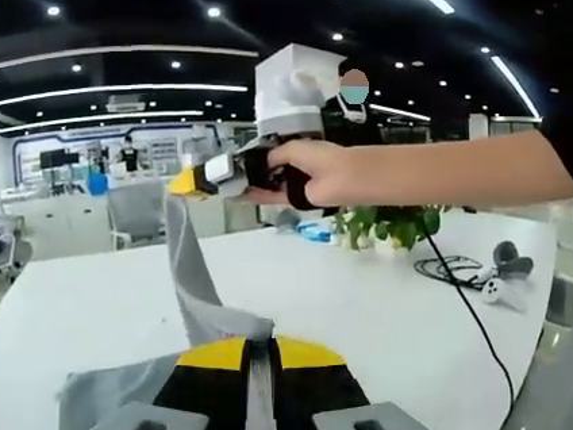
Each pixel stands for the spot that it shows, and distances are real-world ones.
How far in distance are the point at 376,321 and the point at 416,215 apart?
38.4cm

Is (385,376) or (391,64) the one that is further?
(391,64)

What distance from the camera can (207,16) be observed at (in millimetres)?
2813

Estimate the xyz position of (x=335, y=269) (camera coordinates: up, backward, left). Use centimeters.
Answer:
(-16.7, -85.5, -15.1)

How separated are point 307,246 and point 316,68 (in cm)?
324.7

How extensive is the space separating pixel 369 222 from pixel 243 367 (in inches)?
33.39

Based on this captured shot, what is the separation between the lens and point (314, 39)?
3.52 m

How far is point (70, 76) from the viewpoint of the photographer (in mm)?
3420

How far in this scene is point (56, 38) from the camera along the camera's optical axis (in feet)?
7.54

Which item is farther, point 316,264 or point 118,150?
point 118,150

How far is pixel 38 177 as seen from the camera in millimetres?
4124

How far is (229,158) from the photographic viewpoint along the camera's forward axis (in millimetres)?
273

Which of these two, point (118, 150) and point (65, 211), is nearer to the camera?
point (65, 211)

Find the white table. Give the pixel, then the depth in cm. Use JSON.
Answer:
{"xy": [93, 296], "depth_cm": 61.8}

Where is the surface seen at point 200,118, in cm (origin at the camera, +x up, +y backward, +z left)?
(206.9, -570.4, 183.0)

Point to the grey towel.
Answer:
(195, 291)

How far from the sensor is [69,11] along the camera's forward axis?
1.92 m

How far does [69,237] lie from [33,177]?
148.63 inches

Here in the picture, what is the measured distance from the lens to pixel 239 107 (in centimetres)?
581.8
